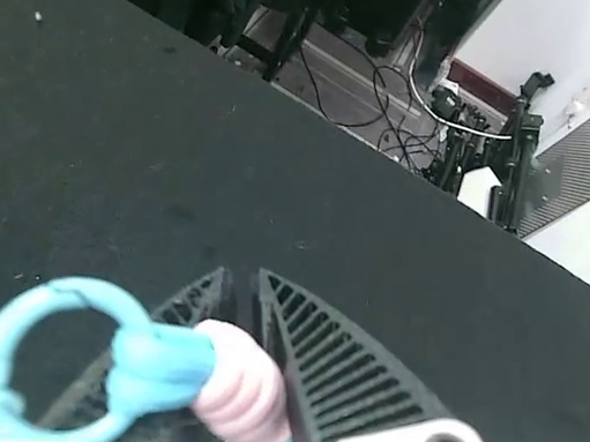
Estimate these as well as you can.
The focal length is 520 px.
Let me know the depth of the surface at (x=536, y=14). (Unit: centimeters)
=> 148.9
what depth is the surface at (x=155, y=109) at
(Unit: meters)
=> 0.326
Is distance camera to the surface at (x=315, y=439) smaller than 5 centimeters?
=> no
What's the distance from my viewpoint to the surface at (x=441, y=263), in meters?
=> 0.348
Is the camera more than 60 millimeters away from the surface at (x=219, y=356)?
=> yes
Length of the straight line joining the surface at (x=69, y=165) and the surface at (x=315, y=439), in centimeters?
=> 24.8
